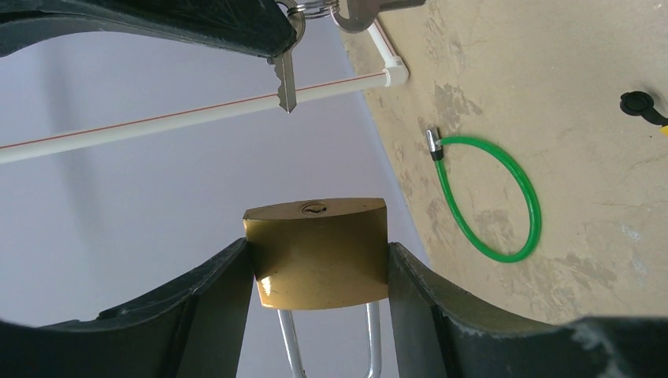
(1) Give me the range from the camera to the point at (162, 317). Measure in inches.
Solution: 2.7in
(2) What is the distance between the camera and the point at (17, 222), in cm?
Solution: 64.1cm
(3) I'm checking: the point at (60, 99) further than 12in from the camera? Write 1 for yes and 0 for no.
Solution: 1
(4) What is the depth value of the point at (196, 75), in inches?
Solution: 31.5in
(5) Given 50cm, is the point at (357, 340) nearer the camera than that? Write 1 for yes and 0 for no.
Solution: 0
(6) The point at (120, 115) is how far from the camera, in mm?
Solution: 740mm
